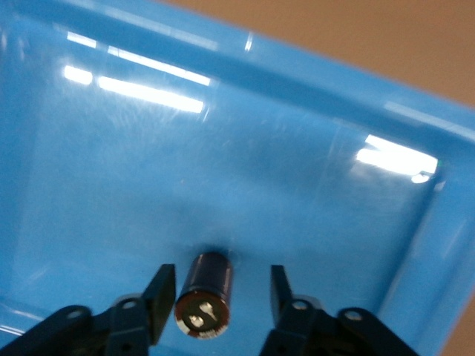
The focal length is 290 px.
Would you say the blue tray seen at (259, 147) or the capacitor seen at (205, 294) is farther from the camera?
The blue tray
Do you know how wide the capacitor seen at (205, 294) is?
About 1.0 in
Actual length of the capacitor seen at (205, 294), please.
About 2.0 in
